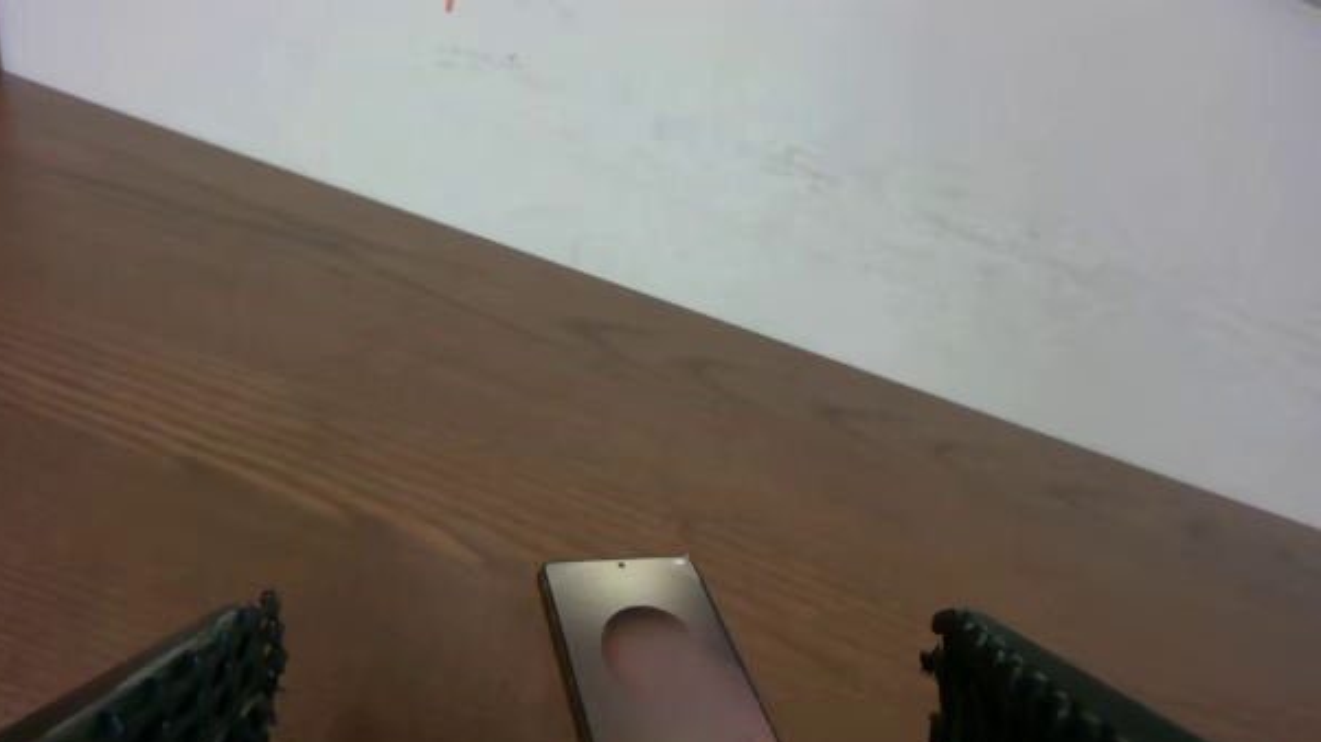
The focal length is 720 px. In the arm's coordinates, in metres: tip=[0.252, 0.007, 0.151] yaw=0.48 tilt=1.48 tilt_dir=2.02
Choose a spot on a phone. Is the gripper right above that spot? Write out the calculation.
Phone: at (674, 727)
Where the gripper would land: below the image
Gap right in the image: about 0.070 m
Gap up in the image: about 0.099 m
Image right, in the arm's axes = (cos(yaw), sin(yaw)) = (cos(0.48), sin(0.48)) = (0.887, 0.462)
Image up, in the arm's axes = (-sin(yaw), cos(yaw)) = (-0.462, 0.887)
Move = gap right * image right + gap up * image up = 0.070 * (0.887, 0.462) + 0.099 * (-0.462, 0.887) = (0.016, 0.120) m
Goal = tip + move = (0.252, 0.007) + (0.016, 0.120) = (0.268, 0.127) m
Distance to move = sqrt(0.016^2 + 0.120^2) = 0.121 m
Lined up (within 0.02 m)? 0.121 >= 0.02, so no
